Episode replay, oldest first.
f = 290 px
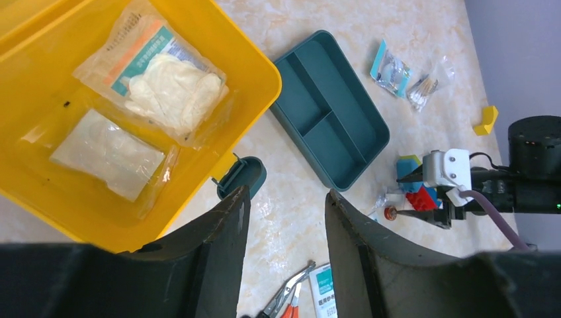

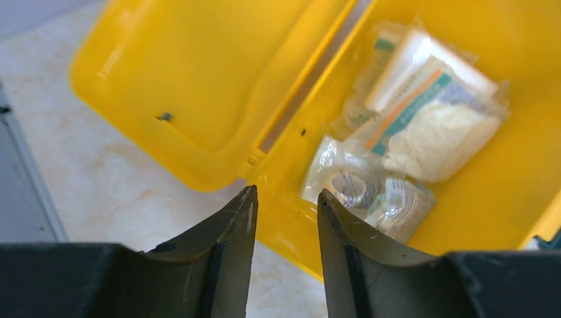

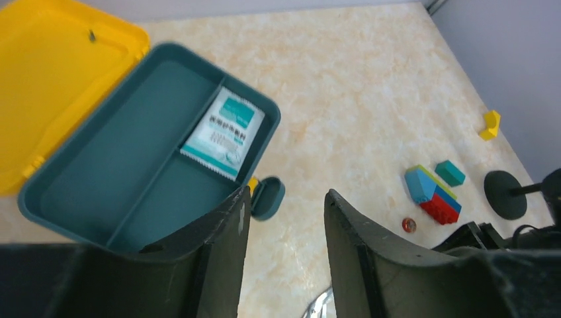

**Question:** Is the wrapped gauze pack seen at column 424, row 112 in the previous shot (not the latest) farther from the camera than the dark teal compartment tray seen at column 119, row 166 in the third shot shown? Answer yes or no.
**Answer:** no

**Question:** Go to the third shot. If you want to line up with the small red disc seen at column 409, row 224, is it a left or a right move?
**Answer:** right

